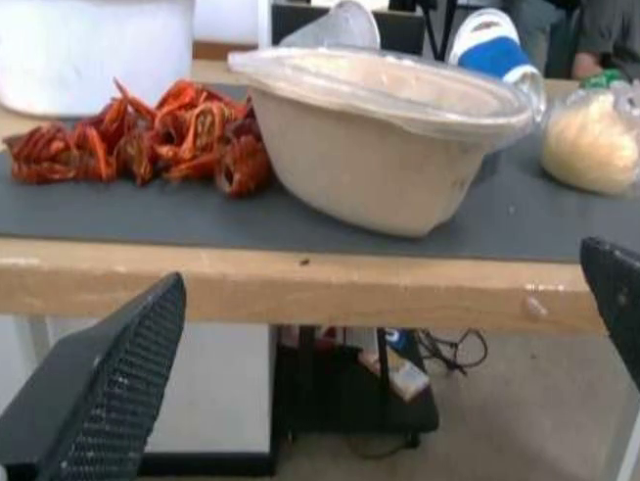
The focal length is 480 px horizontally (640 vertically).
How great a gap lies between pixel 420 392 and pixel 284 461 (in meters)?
0.369

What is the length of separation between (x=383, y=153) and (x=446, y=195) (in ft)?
0.140

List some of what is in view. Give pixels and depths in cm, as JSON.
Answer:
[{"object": "beige bowl", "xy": [380, 132], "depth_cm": 24.0}]

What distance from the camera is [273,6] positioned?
654mm

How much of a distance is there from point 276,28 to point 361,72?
0.339 meters

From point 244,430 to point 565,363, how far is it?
1.047m

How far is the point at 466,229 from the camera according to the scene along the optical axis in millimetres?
296

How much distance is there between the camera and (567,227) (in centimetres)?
30.7

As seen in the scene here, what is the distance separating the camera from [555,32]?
6.995ft

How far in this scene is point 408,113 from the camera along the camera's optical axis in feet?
0.734

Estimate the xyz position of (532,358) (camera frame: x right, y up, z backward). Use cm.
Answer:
(68.8, -28.5, -150.7)

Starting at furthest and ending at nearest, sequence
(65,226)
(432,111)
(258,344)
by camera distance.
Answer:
(258,344) > (65,226) > (432,111)

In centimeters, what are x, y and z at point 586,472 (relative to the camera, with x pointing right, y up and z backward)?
(66.5, -43.4, -115.6)

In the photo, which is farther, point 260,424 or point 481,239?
point 260,424

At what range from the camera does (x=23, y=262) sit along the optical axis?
0.803 ft

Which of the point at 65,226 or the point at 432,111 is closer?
the point at 432,111

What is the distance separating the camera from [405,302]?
24.9 centimetres

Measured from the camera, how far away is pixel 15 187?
1.024 feet
